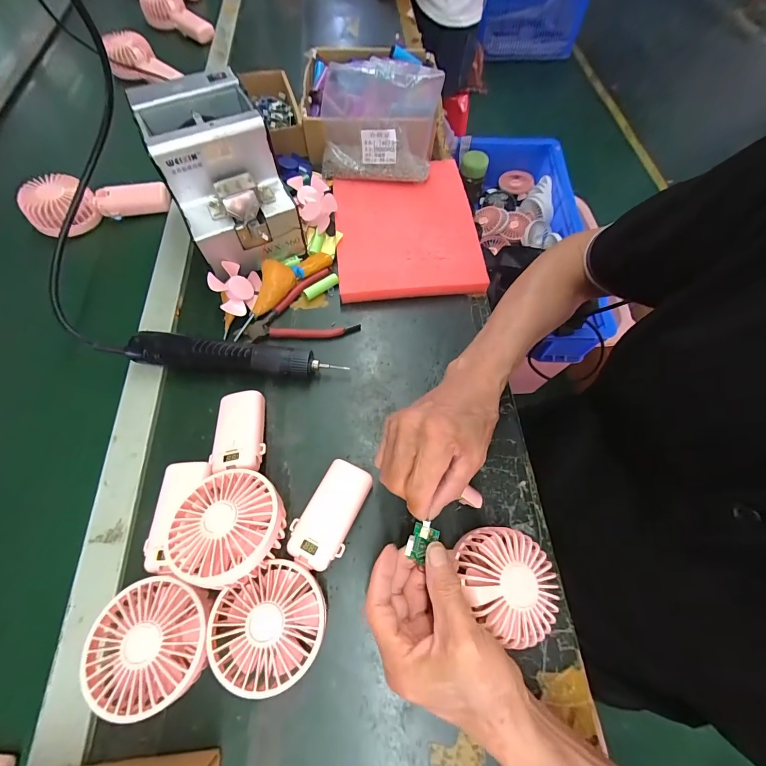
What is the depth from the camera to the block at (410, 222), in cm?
50.3
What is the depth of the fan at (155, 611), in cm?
30.2
